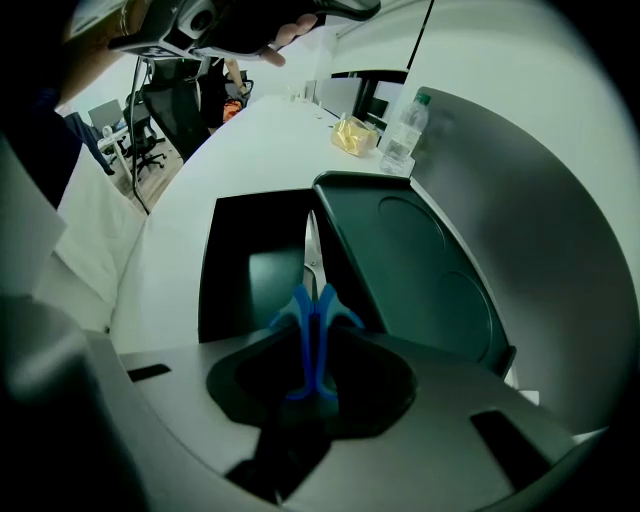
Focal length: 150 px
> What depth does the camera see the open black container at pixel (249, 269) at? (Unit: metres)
0.158 m
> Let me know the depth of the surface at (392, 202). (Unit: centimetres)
15.6 cm
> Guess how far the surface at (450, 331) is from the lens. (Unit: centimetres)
8.4 cm
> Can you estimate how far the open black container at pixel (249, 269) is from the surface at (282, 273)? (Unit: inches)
1.5 in
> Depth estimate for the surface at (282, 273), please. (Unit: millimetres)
162 mm
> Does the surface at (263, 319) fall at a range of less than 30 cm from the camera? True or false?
True
